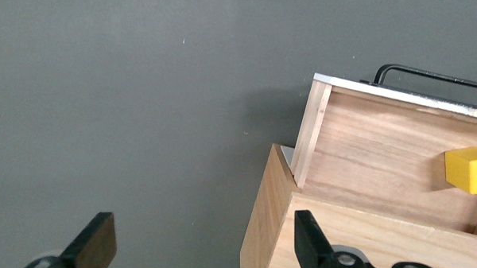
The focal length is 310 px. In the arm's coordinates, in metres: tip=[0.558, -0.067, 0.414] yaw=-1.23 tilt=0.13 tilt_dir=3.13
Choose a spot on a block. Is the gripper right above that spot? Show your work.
Block: at (463, 168)
Where the gripper would land: (229, 100)
Error right in the image ≈ 0.329 m
Error up in the image ≈ -0.075 m
Image right, in the arm's axes = (cos(yaw), sin(yaw)) = (cos(-1.23), sin(-1.23)) = (0.334, -0.942)
Image up, in the arm's axes = (-sin(yaw), cos(yaw)) = (0.942, 0.334)
Move = error right * image right + error up * image up = 0.329 * (0.334, -0.942) + (-0.075) * (0.942, 0.334) = (0.039, -0.335) m
New position = tip + move = (0.558, -0.067) + (0.039, -0.335) = (0.597, -0.402) m
Length of the move = sqrt(0.039^2 + (-0.335)^2) = 0.337 m
Lined up (within 0.02 m)? 0.337 >= 0.02, so no
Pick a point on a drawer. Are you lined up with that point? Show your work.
Drawer: at (381, 147)
Where the gripper would land: (229, 100)
Error right in the image ≈ 0.230 m
Error up in the image ≈ -0.053 m
Image right, in the arm's axes = (cos(yaw), sin(yaw)) = (cos(-1.23), sin(-1.23)) = (0.334, -0.942)
Image up, in the arm's axes = (-sin(yaw), cos(yaw)) = (0.942, 0.334)
Move = error right * image right + error up * image up = 0.230 * (0.334, -0.942) + (-0.053) * (0.942, 0.334) = (0.027, -0.234) m
New position = tip + move = (0.558, -0.067) + (0.027, -0.234) = (0.585, -0.301) m
Length of the move = sqrt(0.027^2 + (-0.234)^2) = 0.236 m
Lined up (within 0.02 m)? 0.236 >= 0.02, so no
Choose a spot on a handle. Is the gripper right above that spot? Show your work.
Handle: at (421, 74)
Where the gripper would land: (229, 100)
Error right in the image ≈ 0.264 m
Error up in the image ≈ 0.057 m
Image right, in the arm's axes = (cos(yaw), sin(yaw)) = (cos(-1.23), sin(-1.23)) = (0.334, -0.942)
Image up, in the arm's axes = (-sin(yaw), cos(yaw)) = (0.942, 0.334)
Move = error right * image right + error up * image up = 0.264 * (0.334, -0.942) + 0.057 * (0.942, 0.334) = (0.142, -0.230) m
New position = tip + move = (0.558, -0.067) + (0.142, -0.230) = (0.700, -0.297) m
Length of the move = sqrt(0.142^2 + (-0.230)^2) = 0.270 m
Lined up (within 0.02 m)? 0.270 >= 0.02, so no
